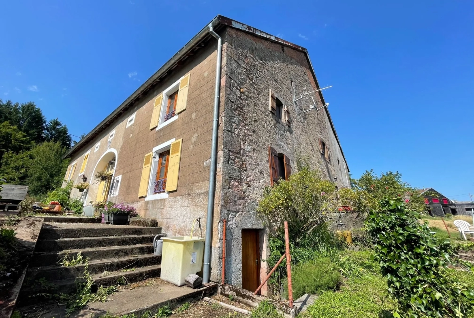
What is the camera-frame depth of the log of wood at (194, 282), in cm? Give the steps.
Edges: (184, 280), (202, 280)
Actual span across the view ≈ 30.8 cm
Apparent span = 202 − 184 = 18 px
Focal length ≈ 200 px
Depth = focal length × actual span / apparent span = 200 × 30.8 / 18 = 342.2 cm
